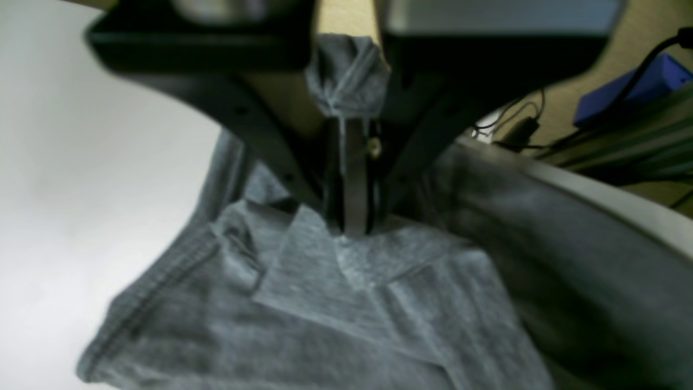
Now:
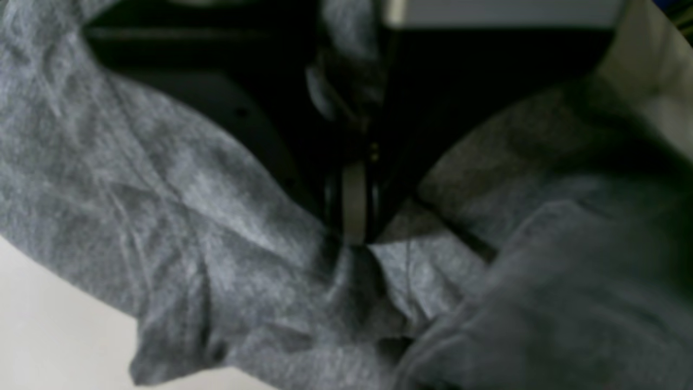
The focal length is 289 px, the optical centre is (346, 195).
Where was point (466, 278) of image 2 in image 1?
out of view
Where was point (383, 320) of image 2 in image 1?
out of view
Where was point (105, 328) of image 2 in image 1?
out of view
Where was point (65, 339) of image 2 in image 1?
out of view
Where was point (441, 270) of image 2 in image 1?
out of view
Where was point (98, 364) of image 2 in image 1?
out of view
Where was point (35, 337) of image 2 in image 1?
out of view
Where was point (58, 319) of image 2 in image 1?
out of view
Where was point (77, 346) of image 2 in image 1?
out of view
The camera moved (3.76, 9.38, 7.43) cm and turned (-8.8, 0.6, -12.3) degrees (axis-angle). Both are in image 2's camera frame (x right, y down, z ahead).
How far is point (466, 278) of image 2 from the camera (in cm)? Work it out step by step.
Same point in image 1: out of view, so can't triangulate
Depth by eye ~ 11.0 cm
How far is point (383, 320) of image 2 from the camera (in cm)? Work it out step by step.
Same point in image 1: out of view, so can't triangulate
Depth by eye ~ 11.2 cm
